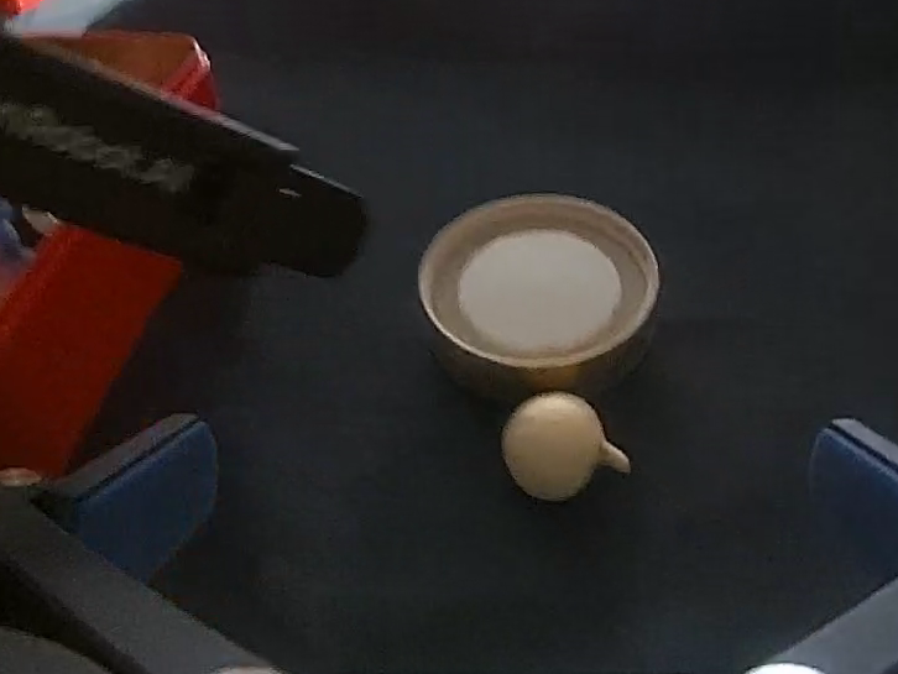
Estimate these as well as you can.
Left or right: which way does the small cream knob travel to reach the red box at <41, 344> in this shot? left
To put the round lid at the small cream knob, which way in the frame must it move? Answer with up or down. down
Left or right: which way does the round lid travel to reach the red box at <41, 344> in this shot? left
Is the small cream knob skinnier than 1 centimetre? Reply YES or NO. NO
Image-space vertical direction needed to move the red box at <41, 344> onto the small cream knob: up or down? down
